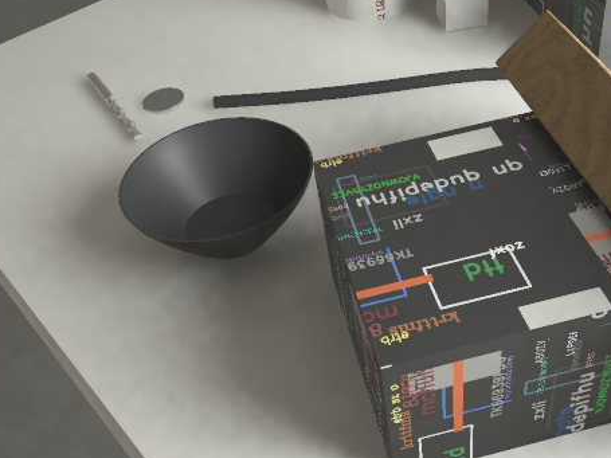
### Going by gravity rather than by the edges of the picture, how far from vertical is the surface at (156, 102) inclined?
around 90°

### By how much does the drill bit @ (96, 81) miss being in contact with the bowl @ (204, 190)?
around 63 mm

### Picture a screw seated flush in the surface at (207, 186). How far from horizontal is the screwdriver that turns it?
around 39°

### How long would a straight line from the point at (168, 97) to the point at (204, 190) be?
around 104 mm

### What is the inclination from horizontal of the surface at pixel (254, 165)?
around 52°

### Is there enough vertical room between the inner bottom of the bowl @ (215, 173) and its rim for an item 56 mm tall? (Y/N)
N

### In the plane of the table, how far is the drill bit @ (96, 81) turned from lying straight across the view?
around 59°

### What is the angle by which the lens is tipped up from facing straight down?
around 48°

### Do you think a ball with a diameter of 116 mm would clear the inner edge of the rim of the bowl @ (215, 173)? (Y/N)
N

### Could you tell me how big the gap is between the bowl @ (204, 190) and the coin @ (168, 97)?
around 81 mm

